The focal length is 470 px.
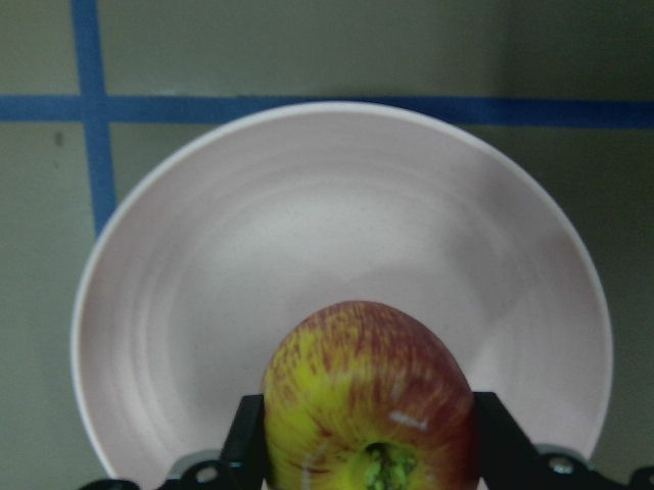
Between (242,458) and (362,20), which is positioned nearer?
(242,458)

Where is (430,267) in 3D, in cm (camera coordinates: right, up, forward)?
(4.5, -1.1, 21.7)

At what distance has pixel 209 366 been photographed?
0.225 metres

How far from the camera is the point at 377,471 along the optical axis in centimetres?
13.0

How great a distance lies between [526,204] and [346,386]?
109mm

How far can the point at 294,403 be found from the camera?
0.132 meters

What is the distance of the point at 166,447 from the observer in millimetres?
218

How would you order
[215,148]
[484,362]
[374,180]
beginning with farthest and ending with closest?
[484,362]
[374,180]
[215,148]

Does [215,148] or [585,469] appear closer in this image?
[585,469]

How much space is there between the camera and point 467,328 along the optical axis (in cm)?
22.3

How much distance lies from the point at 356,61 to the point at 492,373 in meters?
0.158

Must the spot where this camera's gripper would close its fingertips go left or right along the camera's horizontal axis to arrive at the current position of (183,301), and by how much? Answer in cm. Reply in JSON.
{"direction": "left", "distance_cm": 7.9}

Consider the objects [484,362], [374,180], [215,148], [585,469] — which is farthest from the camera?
[484,362]

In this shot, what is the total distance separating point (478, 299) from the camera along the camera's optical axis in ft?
0.714

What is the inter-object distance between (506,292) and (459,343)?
34 mm

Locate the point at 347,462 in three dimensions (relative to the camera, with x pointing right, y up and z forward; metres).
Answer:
(0.005, -0.060, 0.130)

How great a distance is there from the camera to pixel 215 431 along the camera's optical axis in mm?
228

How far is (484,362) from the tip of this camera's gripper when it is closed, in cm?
8.9

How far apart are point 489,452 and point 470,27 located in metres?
0.173

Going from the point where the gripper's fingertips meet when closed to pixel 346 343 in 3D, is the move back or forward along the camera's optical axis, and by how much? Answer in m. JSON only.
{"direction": "back", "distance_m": 0.022}

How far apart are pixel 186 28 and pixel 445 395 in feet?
0.603

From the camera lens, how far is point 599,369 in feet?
0.637

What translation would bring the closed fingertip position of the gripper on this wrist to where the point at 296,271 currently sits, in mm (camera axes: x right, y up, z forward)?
(-28, 46, 55)

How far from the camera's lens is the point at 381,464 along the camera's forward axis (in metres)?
0.131

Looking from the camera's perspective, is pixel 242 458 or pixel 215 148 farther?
pixel 215 148

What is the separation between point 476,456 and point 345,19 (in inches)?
7.13

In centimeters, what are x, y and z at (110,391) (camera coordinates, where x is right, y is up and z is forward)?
(-9.5, -6.4, 20.3)
